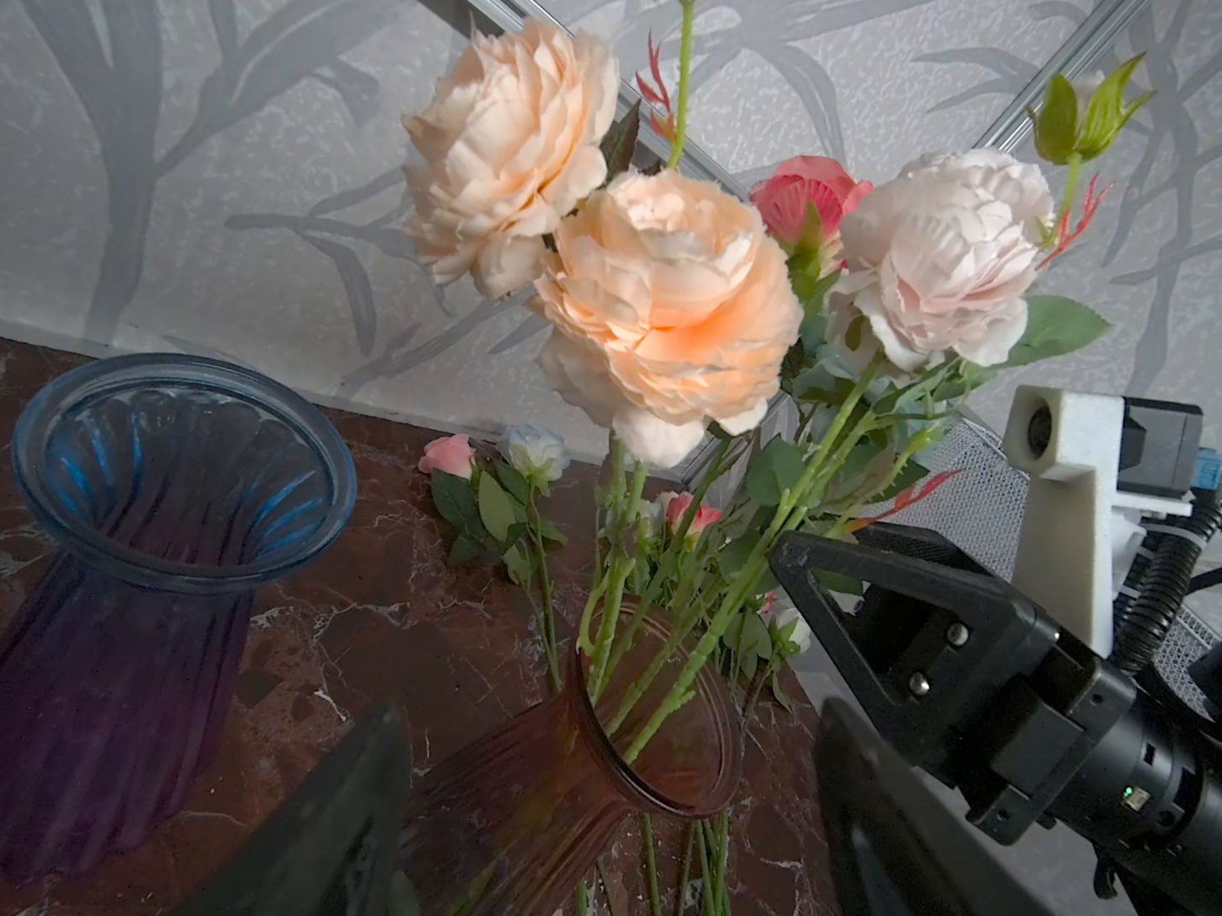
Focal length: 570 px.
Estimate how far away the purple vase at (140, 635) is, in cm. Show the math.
True size ≈ 22.6 cm
Edges: (81, 872), (210, 361)
Size in pixels = √((210 − 81)² + (872 − 361)²) = 527 px
Depth = focal length × true size ÷ size in pixels = 570 × 22.6 ÷ 527 = 24.4 cm
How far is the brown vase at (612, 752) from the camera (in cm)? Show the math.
True size ≈ 19.4 cm
Edges: (408, 877), (723, 685)
Size in pixels = √((723 − 408)² + (877 − 685)²) = 369 px
Depth = focal length × true size ÷ size in pixels = 570 × 19.4 ÷ 369 = 30.0 cm
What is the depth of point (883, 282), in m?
0.202
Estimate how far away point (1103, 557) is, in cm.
19.1
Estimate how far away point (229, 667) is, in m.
0.256
